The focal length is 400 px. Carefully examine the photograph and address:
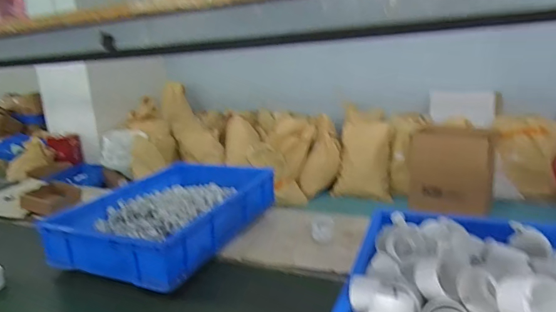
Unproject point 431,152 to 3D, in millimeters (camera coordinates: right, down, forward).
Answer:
(1041, -23, 2775)

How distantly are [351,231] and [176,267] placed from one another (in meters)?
0.482

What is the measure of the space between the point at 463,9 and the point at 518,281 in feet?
1.099

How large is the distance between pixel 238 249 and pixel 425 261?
0.565 metres

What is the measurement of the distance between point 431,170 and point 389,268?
2285 mm

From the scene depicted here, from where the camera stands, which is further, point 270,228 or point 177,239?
point 270,228

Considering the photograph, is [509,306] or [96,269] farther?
[96,269]

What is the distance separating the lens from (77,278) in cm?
106.4

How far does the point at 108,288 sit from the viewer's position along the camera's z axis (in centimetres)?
109.1

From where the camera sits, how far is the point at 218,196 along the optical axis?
1.163 m

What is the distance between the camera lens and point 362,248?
0.786 metres

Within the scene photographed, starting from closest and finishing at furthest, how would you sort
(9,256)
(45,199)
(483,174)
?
(45,199) < (9,256) < (483,174)

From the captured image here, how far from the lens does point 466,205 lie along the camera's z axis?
269.1 centimetres

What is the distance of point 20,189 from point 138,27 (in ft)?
4.620

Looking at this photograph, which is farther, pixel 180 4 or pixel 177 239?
pixel 177 239

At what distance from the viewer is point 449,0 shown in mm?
321

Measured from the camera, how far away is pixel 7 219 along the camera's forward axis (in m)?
1.558

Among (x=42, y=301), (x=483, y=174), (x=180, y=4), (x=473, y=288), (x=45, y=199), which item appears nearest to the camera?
(x=180, y=4)

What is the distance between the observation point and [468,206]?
2685mm

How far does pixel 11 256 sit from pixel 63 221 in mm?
772

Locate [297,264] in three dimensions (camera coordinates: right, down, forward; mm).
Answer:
(46, 264, 982)

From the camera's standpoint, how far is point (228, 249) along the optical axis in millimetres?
1037

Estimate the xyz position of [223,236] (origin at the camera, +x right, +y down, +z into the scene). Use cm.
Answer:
(-14.5, 21.2, 105.7)
